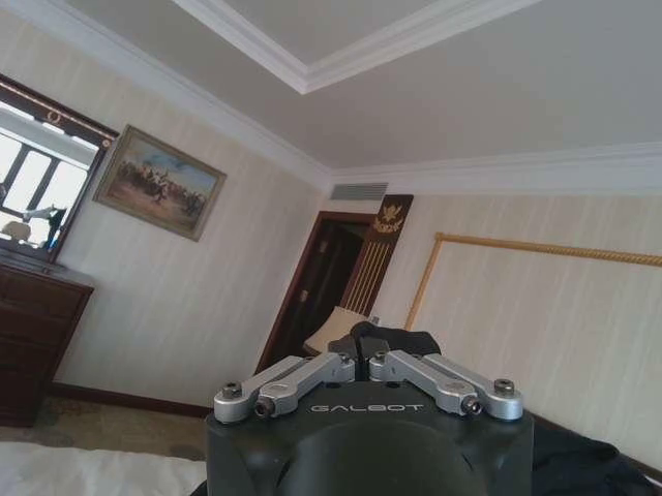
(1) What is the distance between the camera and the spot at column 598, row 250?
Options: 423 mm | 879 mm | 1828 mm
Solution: 1828 mm
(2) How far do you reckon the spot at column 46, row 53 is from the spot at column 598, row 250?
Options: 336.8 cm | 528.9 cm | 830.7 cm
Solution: 336.8 cm
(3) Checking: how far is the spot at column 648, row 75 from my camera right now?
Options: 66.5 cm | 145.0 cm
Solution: 145.0 cm
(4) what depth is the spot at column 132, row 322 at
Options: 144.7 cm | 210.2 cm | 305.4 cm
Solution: 305.4 cm
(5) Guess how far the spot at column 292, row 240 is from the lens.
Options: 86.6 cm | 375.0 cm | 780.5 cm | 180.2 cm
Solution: 375.0 cm
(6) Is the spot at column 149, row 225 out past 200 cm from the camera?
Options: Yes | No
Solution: Yes
